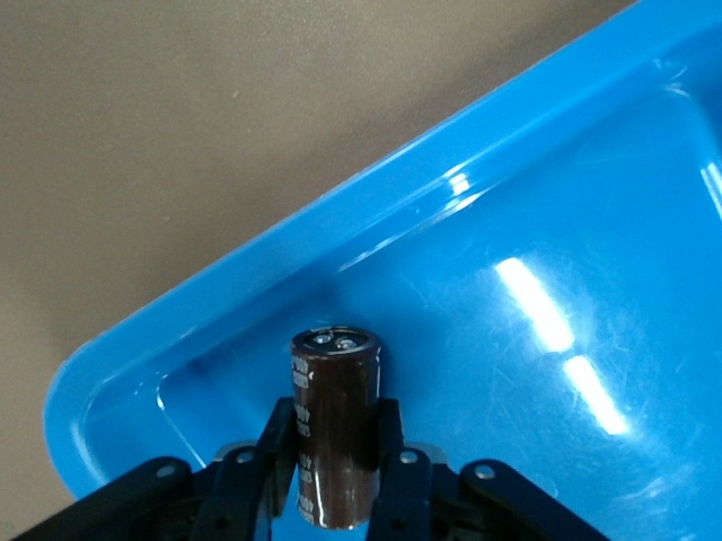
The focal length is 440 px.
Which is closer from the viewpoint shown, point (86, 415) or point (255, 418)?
point (86, 415)

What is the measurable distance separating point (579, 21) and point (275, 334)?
0.144 m

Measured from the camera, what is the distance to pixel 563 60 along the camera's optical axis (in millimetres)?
109

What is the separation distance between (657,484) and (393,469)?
0.391 ft

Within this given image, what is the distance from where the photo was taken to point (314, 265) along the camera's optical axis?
12.5cm

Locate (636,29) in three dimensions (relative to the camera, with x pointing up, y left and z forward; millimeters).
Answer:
(61, -67, 107)

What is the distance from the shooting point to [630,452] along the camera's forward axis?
162 millimetres

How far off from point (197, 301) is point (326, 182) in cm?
5.8

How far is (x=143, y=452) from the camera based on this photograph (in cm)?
15.5

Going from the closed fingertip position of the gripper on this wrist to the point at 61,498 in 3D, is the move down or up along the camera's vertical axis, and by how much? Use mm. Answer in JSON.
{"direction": "down", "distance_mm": 31}

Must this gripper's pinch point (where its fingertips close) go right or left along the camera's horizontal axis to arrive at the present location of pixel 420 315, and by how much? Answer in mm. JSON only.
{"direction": "right", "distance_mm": 30}

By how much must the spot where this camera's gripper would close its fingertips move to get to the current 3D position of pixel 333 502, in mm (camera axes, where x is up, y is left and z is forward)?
(-11, 0, -23)

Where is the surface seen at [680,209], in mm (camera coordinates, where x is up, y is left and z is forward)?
(22, -104, 143)

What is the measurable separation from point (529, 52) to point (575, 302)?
0.084m

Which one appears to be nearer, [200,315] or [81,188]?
[200,315]

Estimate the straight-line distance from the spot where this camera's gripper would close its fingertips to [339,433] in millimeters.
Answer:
31

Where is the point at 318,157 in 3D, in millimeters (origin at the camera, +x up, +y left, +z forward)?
(40, 16, 149)

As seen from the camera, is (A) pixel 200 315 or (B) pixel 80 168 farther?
(B) pixel 80 168

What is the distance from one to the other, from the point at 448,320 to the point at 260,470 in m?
0.079

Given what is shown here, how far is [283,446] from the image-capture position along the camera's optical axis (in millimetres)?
133

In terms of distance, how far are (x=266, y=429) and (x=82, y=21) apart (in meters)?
0.147

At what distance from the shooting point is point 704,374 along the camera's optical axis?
0.505 feet

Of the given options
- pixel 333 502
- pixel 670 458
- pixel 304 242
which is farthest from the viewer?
pixel 670 458

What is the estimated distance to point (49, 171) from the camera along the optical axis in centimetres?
15.5

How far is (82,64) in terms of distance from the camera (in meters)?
0.147

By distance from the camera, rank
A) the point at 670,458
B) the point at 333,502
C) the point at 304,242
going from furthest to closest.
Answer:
the point at 670,458 > the point at 333,502 > the point at 304,242

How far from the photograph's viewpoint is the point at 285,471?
0.447 ft
